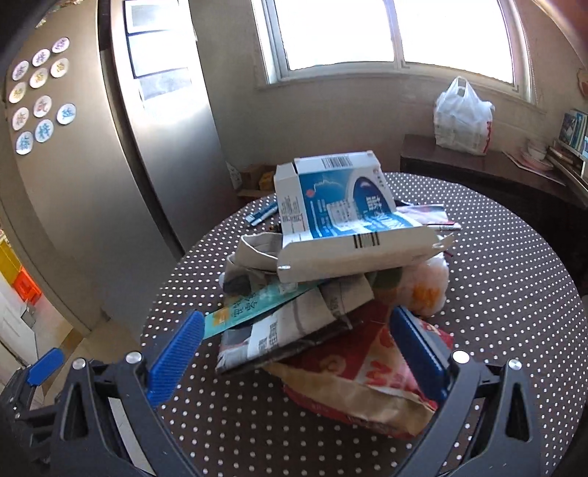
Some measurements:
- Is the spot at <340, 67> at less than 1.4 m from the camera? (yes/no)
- yes
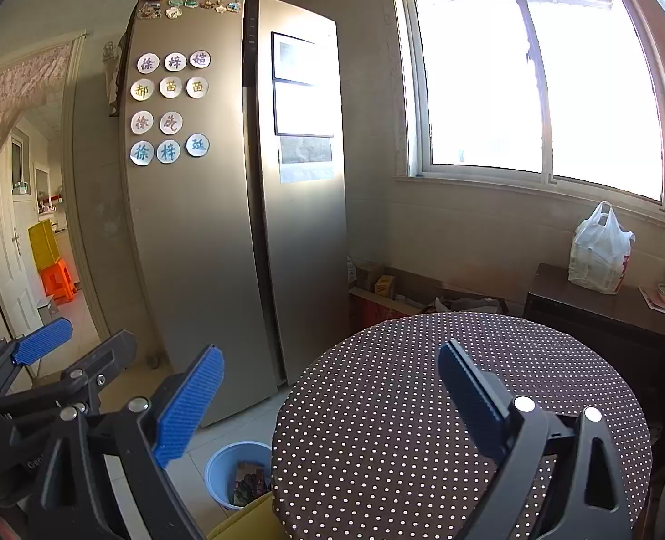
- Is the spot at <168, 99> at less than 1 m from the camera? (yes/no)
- yes
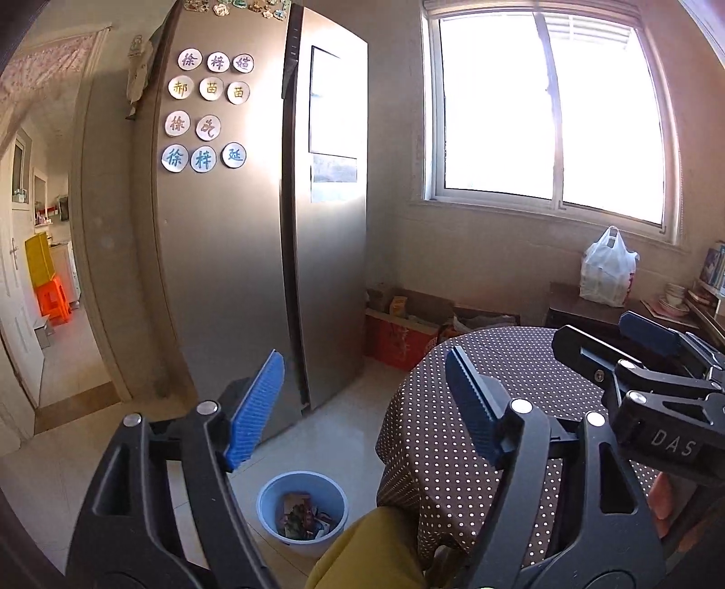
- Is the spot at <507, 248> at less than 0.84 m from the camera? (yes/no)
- no
